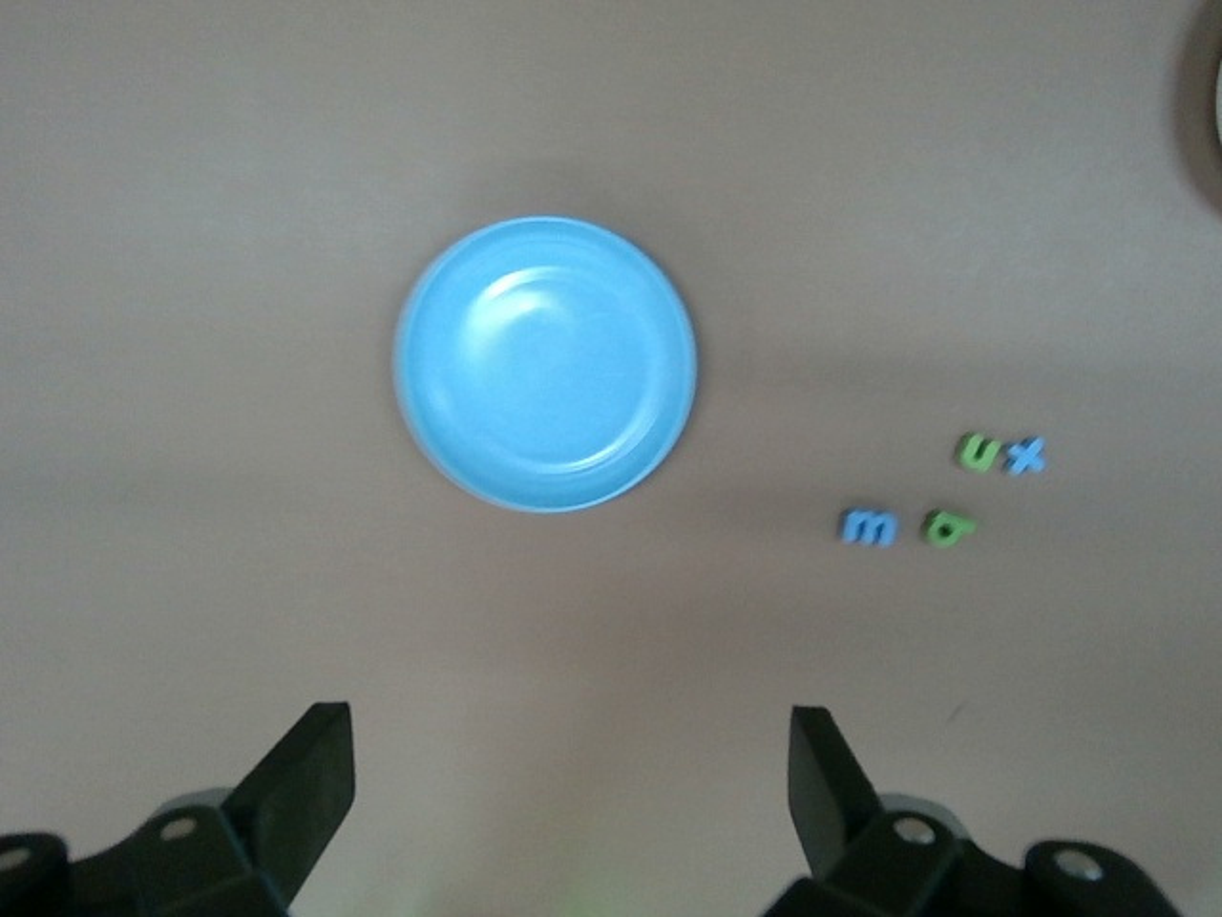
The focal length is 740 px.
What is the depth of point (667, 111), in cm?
48.7
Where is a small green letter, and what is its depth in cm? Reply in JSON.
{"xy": [944, 526], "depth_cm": 55.5}
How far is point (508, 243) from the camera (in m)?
0.49
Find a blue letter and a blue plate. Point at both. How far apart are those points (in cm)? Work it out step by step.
Blue letter: pixel (863, 526), depth ≈ 55.2 cm
Blue plate: pixel (545, 344), depth ≈ 51.7 cm
Gap in the image plane ≈ 26.8 cm
Depth gap = 55.2 - 51.7 = 3.5 cm
Total distance = √(gap in the image plane² + depth gap²) = √(26.8² + 3.5²) = 27.0 cm
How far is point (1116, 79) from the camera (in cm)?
48.5
